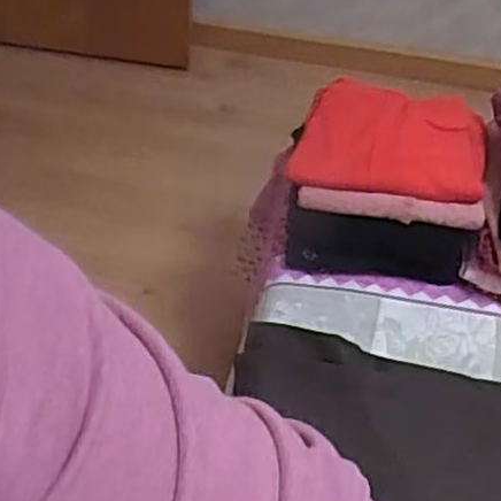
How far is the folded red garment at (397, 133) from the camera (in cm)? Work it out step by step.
Opposite edges: (296, 141), (486, 163)
Real size ≈ 26.1 cm
Apparent size = √((486 - 296)² + (163 - 141)²) = 191 px
Focal length ≈ 750 px
Distance = focal length × real size / apparent size = 750 × 26.1 / 191 = 102.5 cm
